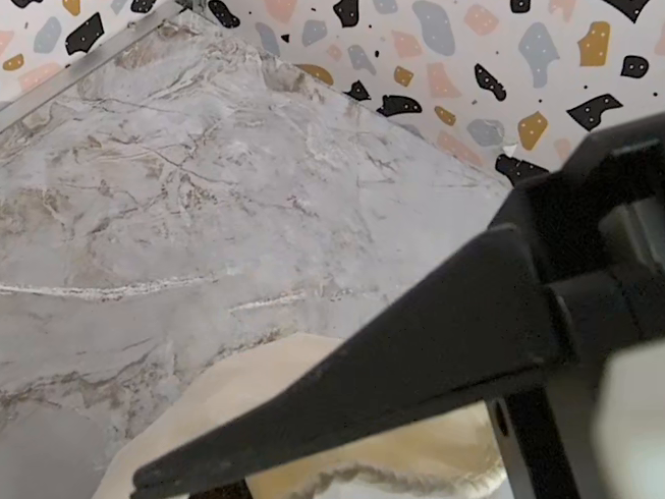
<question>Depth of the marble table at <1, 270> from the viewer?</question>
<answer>Approximately 51.1cm.</answer>
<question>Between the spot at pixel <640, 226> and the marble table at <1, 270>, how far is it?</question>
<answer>Approximately 50.4cm.</answer>
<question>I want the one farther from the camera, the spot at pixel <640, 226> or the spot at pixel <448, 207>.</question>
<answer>The spot at pixel <448, 207>.</answer>
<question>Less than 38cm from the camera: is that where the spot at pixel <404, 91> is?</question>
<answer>Nope.</answer>
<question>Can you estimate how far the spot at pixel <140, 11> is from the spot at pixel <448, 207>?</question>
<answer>Approximately 40.6cm.</answer>
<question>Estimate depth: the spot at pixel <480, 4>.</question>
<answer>Approximately 69.6cm.</answer>
